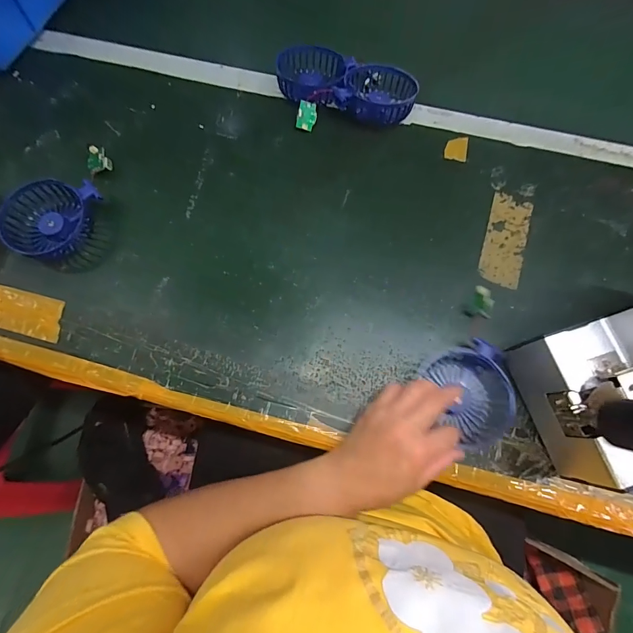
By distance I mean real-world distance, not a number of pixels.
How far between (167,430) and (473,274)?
0.75 metres

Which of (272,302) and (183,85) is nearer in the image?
(272,302)

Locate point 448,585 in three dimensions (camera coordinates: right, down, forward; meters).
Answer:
(0.087, 0.177, 0.241)

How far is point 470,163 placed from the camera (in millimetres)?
436

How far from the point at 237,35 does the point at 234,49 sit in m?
0.03

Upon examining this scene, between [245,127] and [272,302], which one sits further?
[245,127]

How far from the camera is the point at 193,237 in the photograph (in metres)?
0.42

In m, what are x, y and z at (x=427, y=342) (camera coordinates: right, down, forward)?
(0.116, 0.027, 0.384)

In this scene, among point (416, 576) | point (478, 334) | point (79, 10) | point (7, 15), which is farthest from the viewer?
point (79, 10)

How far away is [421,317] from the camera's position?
39.1 centimetres

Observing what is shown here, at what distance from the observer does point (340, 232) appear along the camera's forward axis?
0.42 m

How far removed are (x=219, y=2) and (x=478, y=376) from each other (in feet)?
2.97

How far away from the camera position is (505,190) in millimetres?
428

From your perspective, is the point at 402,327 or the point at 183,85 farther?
the point at 183,85

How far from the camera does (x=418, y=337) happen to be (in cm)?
38.6

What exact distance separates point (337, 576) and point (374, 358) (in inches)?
7.74

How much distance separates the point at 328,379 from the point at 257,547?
0.529 feet

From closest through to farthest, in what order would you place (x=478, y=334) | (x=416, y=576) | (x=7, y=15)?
(x=416, y=576)
(x=478, y=334)
(x=7, y=15)

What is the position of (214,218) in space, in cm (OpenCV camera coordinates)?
(-11.8, -11.4, 42.5)

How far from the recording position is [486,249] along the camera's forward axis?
1.346 ft

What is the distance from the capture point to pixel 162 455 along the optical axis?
0.83 m

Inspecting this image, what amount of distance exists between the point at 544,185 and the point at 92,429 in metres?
0.86

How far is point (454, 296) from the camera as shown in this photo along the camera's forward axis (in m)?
0.40
